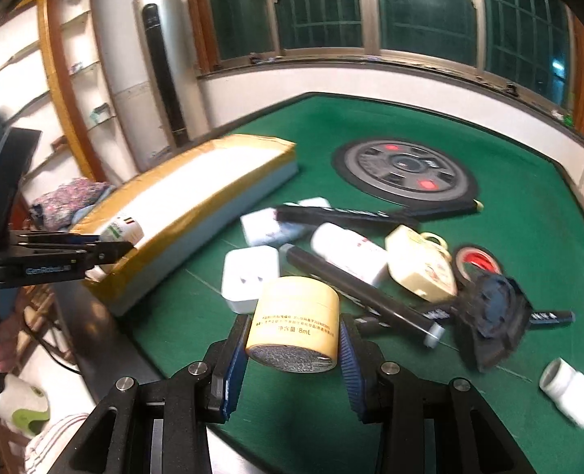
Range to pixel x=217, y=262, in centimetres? 22.2 cm
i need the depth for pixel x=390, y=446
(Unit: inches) 1.6 in
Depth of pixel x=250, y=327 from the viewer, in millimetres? 104 mm
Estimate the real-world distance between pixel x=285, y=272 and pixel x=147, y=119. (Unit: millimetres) 2059 mm
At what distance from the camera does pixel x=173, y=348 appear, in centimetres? 16.0 cm
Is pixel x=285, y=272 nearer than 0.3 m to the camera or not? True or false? True
